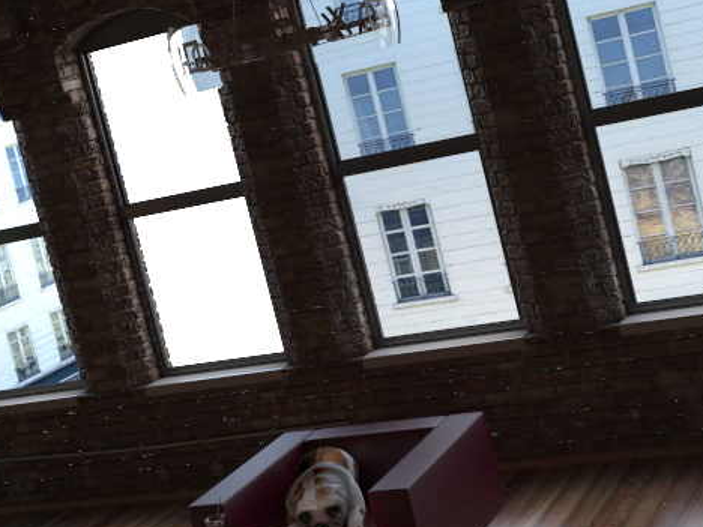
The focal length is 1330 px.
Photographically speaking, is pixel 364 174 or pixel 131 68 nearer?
pixel 364 174

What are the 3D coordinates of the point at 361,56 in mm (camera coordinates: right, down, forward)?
(50, -1109, 7069)

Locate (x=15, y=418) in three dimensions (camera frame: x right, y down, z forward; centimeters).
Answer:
(-207, 94, 855)

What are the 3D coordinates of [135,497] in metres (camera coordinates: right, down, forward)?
(-1.28, 1.38, 8.26)

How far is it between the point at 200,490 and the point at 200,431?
365mm

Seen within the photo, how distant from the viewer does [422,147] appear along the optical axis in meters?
7.01

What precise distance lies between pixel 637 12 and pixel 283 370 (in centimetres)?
281

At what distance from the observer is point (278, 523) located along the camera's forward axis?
617 centimetres

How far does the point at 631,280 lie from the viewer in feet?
22.0

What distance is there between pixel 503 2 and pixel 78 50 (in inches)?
108

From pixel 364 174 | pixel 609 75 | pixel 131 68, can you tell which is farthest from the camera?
pixel 131 68

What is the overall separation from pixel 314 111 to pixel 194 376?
1.80m

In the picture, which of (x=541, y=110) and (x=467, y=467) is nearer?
(x=467, y=467)

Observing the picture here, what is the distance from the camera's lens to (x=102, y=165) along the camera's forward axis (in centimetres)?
795

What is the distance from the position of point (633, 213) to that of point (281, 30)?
9.59 ft

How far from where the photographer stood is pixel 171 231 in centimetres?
788

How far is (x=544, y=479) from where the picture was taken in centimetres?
679

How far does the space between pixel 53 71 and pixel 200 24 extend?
3.62 m

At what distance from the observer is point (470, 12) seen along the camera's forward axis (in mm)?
6516

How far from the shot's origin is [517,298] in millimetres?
6983

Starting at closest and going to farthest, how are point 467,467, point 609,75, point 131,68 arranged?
point 467,467
point 609,75
point 131,68

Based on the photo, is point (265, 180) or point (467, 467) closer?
point (467, 467)

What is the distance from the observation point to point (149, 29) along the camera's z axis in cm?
758
